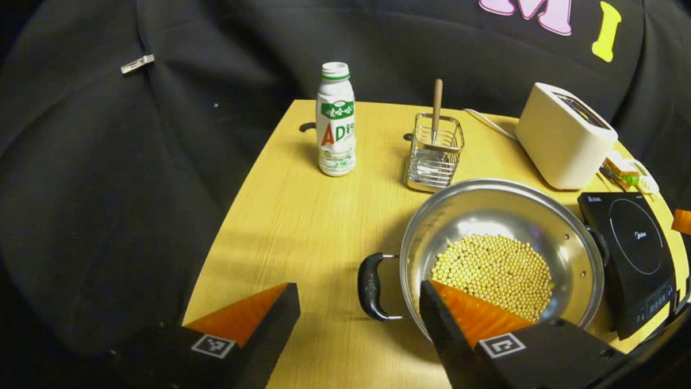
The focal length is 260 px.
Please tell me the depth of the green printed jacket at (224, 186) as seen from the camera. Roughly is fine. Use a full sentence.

I can't find the green printed jacket in this picture.

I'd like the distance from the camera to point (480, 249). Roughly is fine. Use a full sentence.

The depth of point (480, 249) is 12 inches.

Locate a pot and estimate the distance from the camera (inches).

(502, 254), 12 inches

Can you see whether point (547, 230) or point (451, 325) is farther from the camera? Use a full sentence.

Out of point (547, 230) and point (451, 325), the one further from the camera is point (547, 230).

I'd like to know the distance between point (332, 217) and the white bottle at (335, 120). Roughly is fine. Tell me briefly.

Straight-line distance, point (332, 217) to the white bottle at (335, 120): 6 inches.

